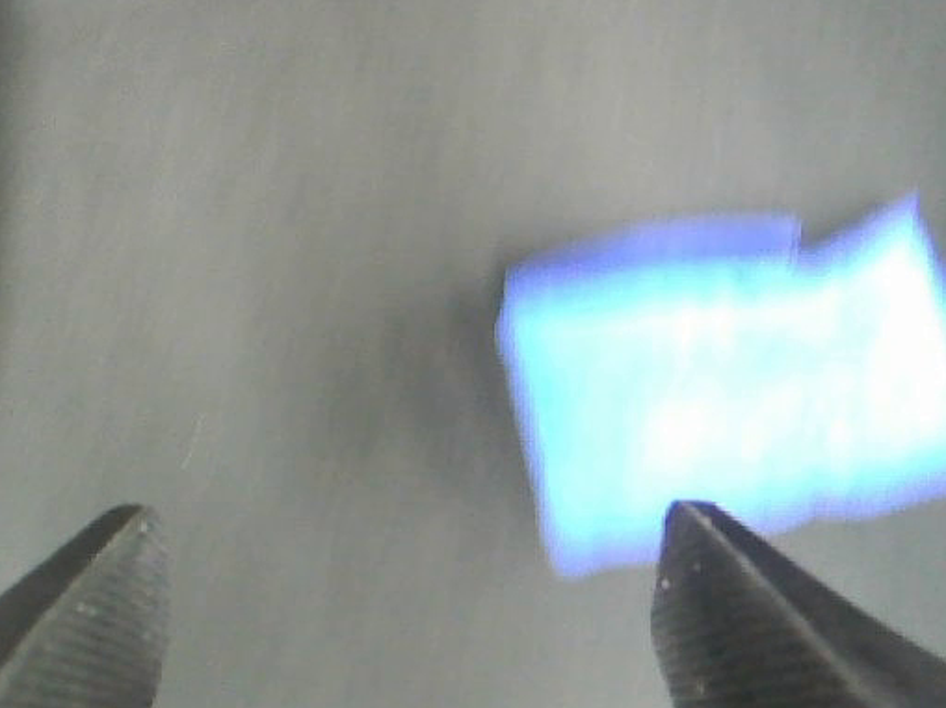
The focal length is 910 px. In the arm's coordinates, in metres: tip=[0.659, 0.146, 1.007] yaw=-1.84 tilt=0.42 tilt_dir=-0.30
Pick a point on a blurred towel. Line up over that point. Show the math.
Blurred towel: pixel (749, 389)
Where the gripper would land: (386, 438)
Error right in the image ≈ 0.151 m
Error up in the image ≈ 0.023 m
Image right, in the arm's axes = (cos(yaw), sin(yaw)) = (cos(-1.84), sin(-1.84)) = (-0.266, -0.964)
Image up, in the arm's axes = (-sin(yaw), cos(yaw)) = (0.964, -0.266)
Move = error right × image right + error up × image up = 0.151 × (-0.266, -0.964) + 0.023 × (0.964, -0.266) = (-0.018, -0.152) m
Goal = tip + move = (0.659, 0.146) + (-0.018, -0.152) = (0.641, -0.006) m
Length of the move = √((-0.018)² + (-0.152)²) = 0.153 m
Lined up to begin with (within 0.02 m)? 0.153 ≥ 0.02, so no
